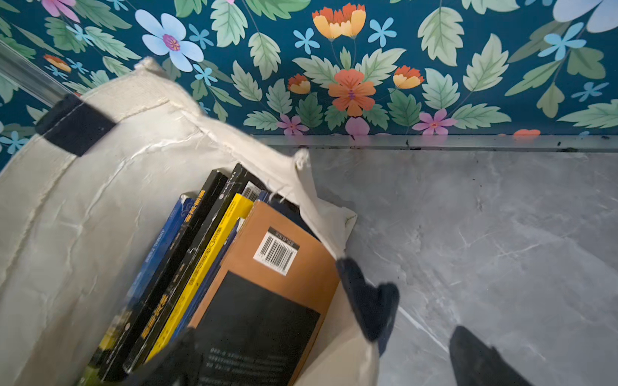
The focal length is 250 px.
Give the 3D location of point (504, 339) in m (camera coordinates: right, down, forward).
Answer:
(0.217, 0.152, 0.267)

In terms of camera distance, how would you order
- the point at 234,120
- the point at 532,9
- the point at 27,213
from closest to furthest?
the point at 27,213 → the point at 532,9 → the point at 234,120

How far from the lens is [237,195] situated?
253mm

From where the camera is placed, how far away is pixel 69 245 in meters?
0.201

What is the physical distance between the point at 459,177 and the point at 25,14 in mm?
670

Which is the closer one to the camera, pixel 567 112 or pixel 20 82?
pixel 567 112

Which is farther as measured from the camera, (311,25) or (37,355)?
(311,25)

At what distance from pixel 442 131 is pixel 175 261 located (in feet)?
1.269

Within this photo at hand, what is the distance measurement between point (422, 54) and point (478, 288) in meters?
0.267

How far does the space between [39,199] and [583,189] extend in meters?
0.548

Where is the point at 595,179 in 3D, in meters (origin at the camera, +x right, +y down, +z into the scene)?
(0.364, -0.016, 0.304)

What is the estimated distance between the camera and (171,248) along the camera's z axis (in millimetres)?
253

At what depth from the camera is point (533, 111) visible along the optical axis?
0.311 metres

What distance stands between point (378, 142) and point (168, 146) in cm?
30.6

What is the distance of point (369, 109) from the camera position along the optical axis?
37.3cm

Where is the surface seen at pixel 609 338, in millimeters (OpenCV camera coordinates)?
(309, 141, 242)

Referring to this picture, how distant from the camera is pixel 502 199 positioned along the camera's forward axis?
327 mm

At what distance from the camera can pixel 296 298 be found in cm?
26.4

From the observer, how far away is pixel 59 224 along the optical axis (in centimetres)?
19.4

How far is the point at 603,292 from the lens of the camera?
10.16 inches

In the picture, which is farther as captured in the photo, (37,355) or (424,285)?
(424,285)

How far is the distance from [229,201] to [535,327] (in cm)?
35.5

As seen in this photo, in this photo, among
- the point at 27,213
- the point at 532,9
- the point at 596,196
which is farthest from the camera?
the point at 596,196
